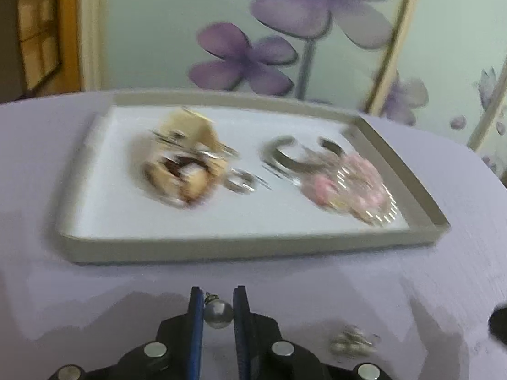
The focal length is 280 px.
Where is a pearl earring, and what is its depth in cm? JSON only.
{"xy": [217, 313], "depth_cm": 12.0}
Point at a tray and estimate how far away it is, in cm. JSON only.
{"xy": [247, 244], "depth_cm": 15.5}
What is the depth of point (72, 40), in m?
0.471
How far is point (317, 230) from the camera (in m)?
0.196
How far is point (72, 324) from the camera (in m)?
0.128
